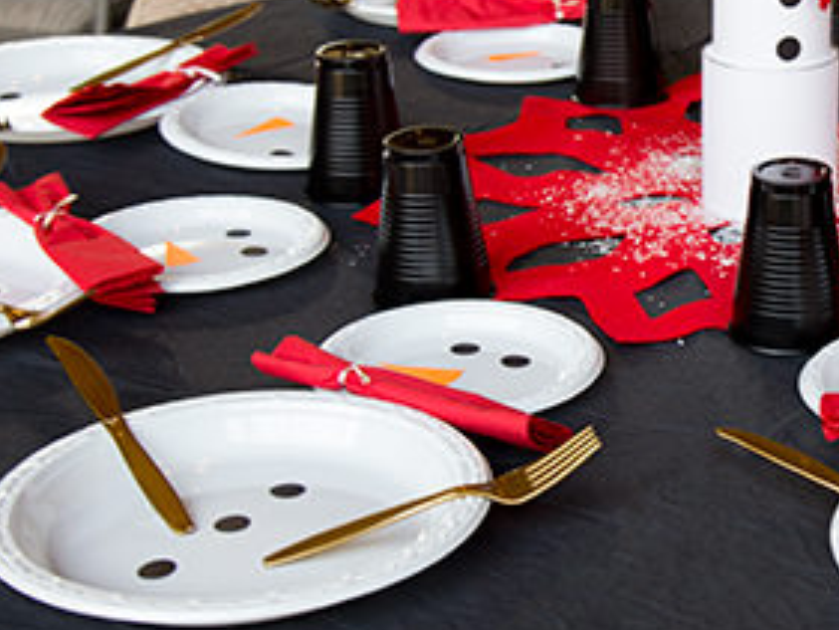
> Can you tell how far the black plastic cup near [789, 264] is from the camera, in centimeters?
Depth: 167.5 centimeters.
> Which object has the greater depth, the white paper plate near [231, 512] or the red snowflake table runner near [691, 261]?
The red snowflake table runner.
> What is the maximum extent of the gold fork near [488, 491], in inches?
Roughly 6.9 inches at its longest.
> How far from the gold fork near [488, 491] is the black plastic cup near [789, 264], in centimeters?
25.8 centimeters
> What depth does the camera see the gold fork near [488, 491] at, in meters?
Somewhere near 1.494 meters.
